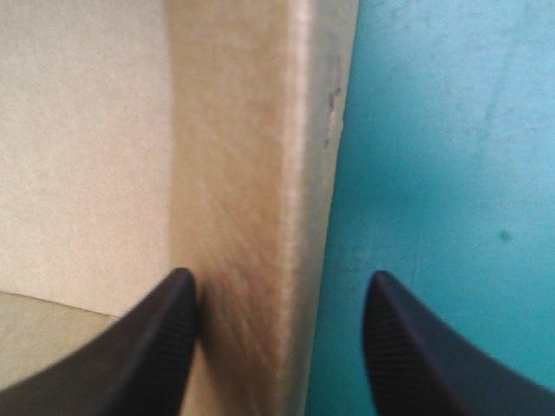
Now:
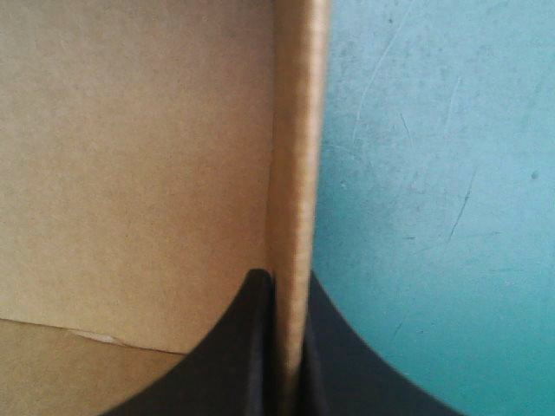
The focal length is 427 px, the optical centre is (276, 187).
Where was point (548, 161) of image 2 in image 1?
[523, 212]
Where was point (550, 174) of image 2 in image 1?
[528, 230]
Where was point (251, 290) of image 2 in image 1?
on the gripper
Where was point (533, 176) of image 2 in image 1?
[503, 234]
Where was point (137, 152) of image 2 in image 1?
out of view
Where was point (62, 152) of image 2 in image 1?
out of view
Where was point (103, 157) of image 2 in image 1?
out of view
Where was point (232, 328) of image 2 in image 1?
on the gripper
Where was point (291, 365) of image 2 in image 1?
moved
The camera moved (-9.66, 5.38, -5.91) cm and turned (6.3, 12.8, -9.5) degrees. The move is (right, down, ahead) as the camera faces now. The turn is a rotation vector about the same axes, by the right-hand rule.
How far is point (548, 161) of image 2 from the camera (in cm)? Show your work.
Match in image 1: (523, 212)
Lens distortion: small
Corrected for the turn = (523, 212) rotated by (-6.3, -12.8, 9.5) degrees = (401, 285)
Parallax in x = 401 − 548 = -147 px
Pixels from centre = 401 − 276 = 125 px
Depth = (focal length × move right − pixels from centre × move ahead) / parallax = (427 × (-9.66) − 125 × (-5.91)) / (-147) = (-4124.82 − (-738.75)) / (-147) = -3386.07 / (-147) = 23.0 cm
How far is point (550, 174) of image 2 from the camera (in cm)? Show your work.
Match in image 1: (528, 230)
Lens distortion: small
Corrected for the turn = (528, 230) rotated by (-6.3, -12.8, 9.5) degrees = (404, 302)
Parallax in x = 404 − 550 = -146 px
Pixels from centre = 404 − 276 = 128 px
Depth = (focal length × move right − pixels from centre × move ahead) / parallax = (427 × (-9.66) − 128 × (-5.91)) / (-146) = (-4124.82 − (-756.48)) / (-146) = -3368.34 / (-146) = 23.1 cm
